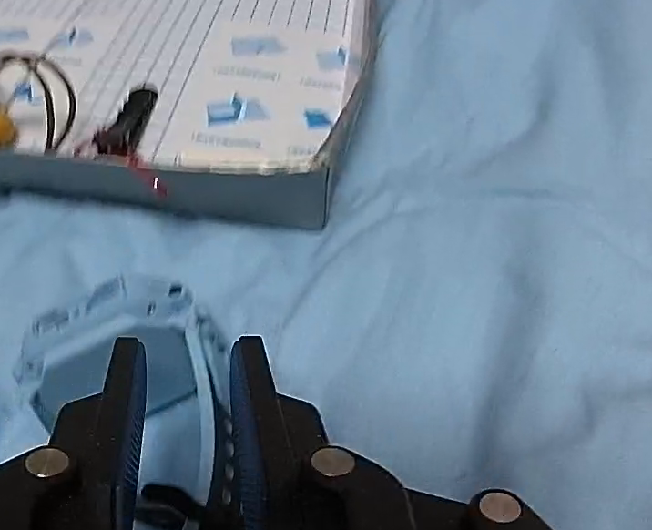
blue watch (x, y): <74, 376>
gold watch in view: NO
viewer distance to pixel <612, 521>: 88 mm
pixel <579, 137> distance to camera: 179 mm
